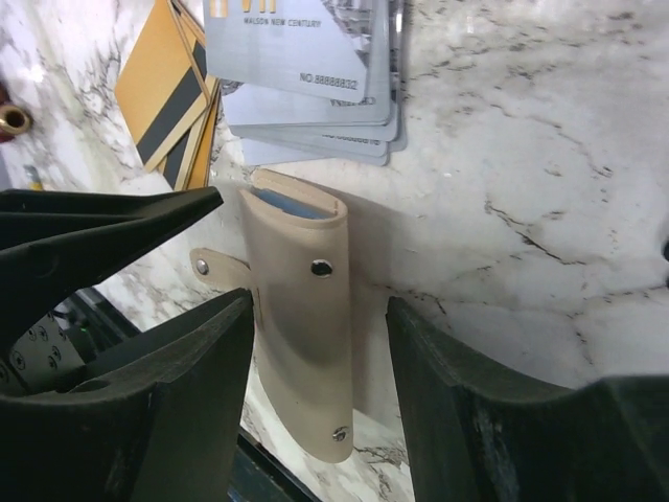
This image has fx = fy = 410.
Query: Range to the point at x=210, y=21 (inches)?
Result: Around 6.4 in
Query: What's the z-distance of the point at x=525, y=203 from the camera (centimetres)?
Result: Around 11.0 cm
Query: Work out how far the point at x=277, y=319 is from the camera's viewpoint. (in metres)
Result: Around 0.159 m
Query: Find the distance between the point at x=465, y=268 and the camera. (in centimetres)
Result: Around 12.8 cm
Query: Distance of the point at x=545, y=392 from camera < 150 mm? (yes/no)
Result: Yes
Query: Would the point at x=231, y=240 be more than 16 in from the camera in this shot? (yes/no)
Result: No
